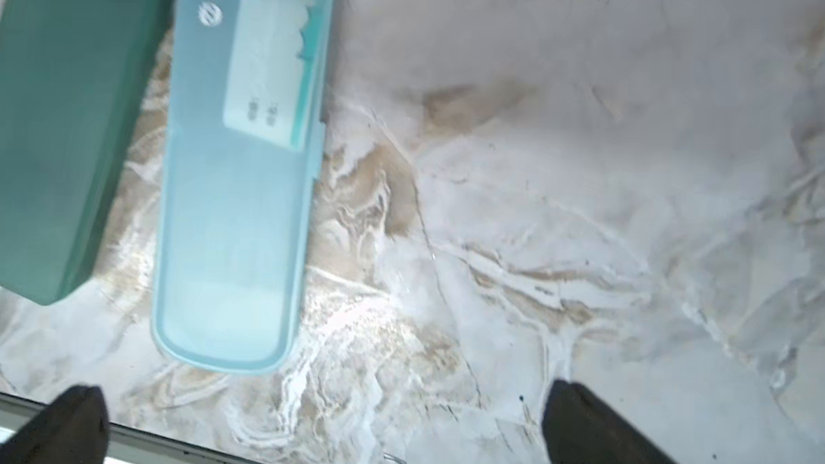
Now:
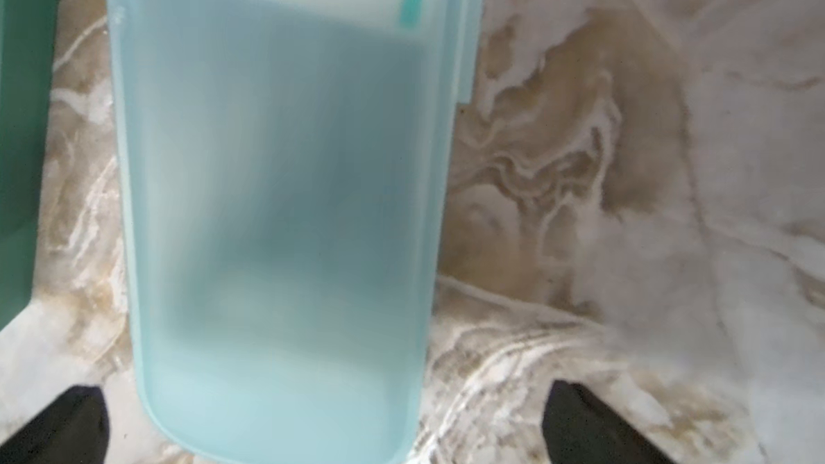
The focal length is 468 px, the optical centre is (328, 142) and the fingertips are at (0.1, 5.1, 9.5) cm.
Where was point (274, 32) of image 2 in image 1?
[239, 143]
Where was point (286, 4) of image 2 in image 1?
[245, 132]
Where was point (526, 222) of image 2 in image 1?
[352, 239]
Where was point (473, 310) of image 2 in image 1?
[328, 286]
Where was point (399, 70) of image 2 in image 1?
[289, 163]
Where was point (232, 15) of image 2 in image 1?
[221, 135]
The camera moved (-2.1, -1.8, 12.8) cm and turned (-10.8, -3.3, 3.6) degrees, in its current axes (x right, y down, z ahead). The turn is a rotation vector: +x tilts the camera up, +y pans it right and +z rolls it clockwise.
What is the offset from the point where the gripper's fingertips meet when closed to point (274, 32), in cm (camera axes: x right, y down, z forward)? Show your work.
In image 1: (239, 143)
Lens distortion: small, but non-square pixels can throw off triangulation
Depth by eye ≈ 9.2 cm
Right of the camera ≈ -1.1 cm
Down from the camera ≈ -2.0 cm
Offset = (right, down, depth) − fingertips = (-1.1, -2.0, 9.2) − (0.1, 5.1, 9.5) = (-1.2, -7.1, -0.3) cm
Between the fingers? no
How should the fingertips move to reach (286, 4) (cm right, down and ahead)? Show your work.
In image 1: (245, 132)
Lens distortion: small, but non-square pixels can throw off triangulation
Depth by eye ≈ 9.0 cm
Right of the camera ≈ -0.8 cm
Down from the camera ≈ -2.5 cm
Offset = (right, down, depth) − fingertips = (-0.8, -2.5, 9.0) − (0.1, 5.1, 9.5) = (-0.9, -7.6, -0.5) cm
Between the fingers? no
